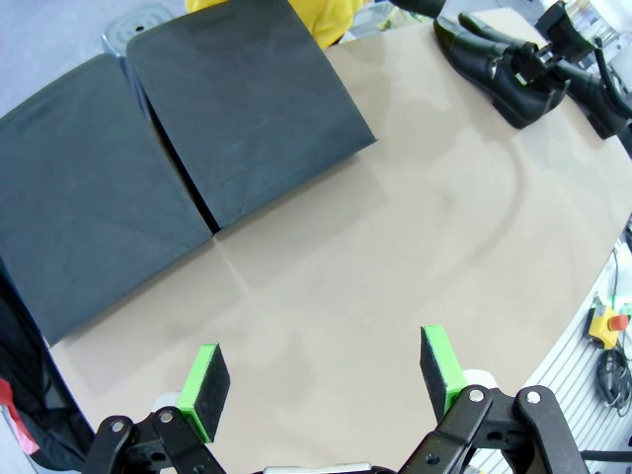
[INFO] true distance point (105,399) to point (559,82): 861 millimetres
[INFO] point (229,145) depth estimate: 359 millimetres
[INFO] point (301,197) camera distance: 444 millimetres
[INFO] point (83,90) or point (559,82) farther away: Point (559,82)
